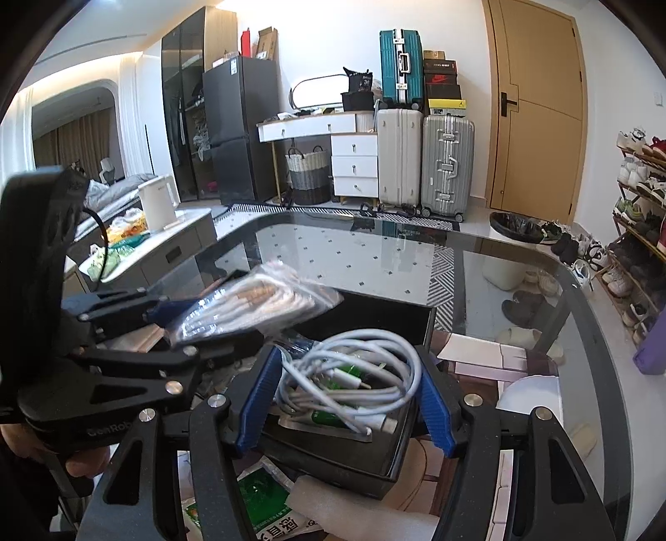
how far is the surface at [244, 232] from the surface at [140, 267] in real life
Tell me briefly.
About 528 mm, straight-line.
How far does the surface at [140, 267] lie from the point of view of this shot? Tell me briefly.
Approximately 678 mm.
Taking depth into account, what's the distance between the surface at [200, 161] and the surface at [542, 231]? Answer in a sentence.
I get 2923 mm.
I'd like the distance from the camera to the surface at [413, 80]. Tell me briefly.
Somewhere near 1219 mm.
Taking depth into account, what's the distance between the surface at [210, 314] and the surface at [502, 161]? Answer in a sentence.
They're about 2297 mm apart.
